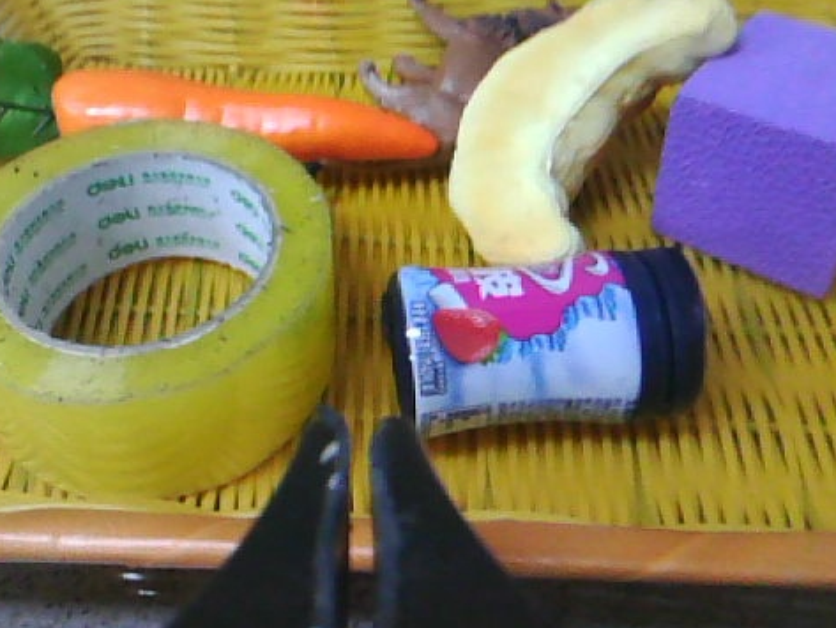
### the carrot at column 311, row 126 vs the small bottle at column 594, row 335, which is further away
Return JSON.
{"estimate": "carrot"}

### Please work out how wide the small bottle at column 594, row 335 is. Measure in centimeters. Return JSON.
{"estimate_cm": 4.0}

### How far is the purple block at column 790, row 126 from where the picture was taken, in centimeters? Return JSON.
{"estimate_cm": 25.0}

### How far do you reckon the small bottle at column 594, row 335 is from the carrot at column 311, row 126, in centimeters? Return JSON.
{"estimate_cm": 13.5}

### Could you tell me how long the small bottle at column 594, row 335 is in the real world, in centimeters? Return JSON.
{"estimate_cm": 8.0}

